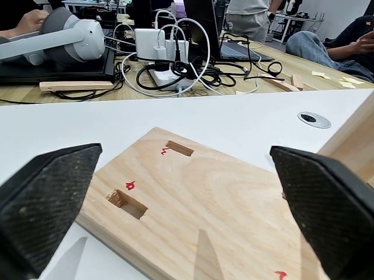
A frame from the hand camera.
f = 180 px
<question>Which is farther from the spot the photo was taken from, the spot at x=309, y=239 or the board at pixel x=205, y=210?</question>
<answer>The board at pixel x=205, y=210</answer>
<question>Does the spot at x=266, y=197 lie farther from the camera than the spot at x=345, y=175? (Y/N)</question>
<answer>Y</answer>
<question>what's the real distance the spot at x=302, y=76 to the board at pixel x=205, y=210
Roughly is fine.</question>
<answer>About 0.71 meters</answer>
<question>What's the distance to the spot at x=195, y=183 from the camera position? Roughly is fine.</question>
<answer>About 0.17 meters</answer>
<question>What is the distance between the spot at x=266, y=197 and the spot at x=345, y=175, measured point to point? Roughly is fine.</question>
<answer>About 0.11 meters</answer>
